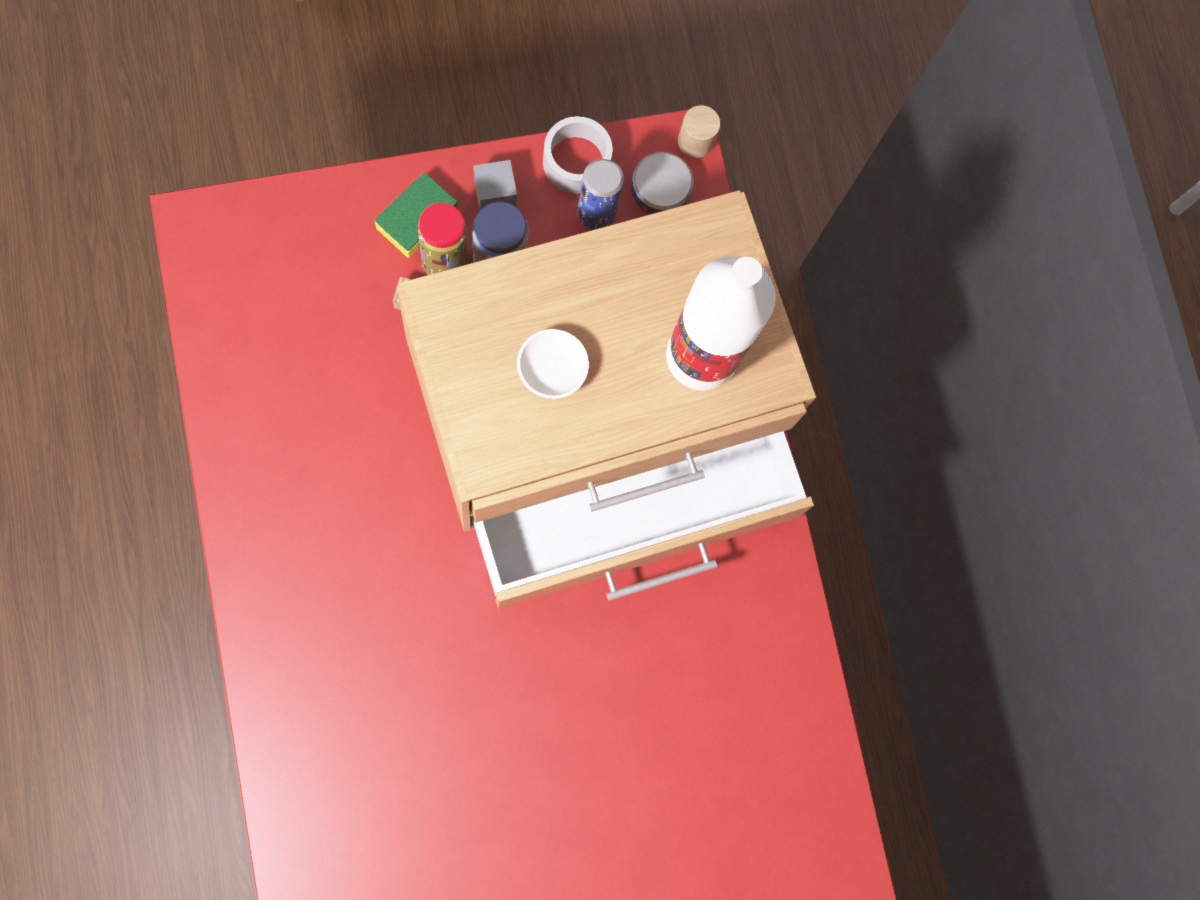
Depth-wise, which is further back, point column 508, row 90 or the jar at column 442, row 238? The farther one is point column 508, row 90.
How far would I have to move to get from the can at column 600, row 194 to the jar at column 442, row 238 in a straight line? I need it in meters. Straight line: 0.22 meters.
Out of the block at column 495, row 183 and point column 409, row 26, which is closer in? It's the block at column 495, row 183.
From the camera's point of view, which is nearer: the can at column 600, row 194 or point column 442, row 134? The can at column 600, row 194, by the look of it.
Camera distance of point column 1146, row 97? I need it in meters. About 3.14 meters.
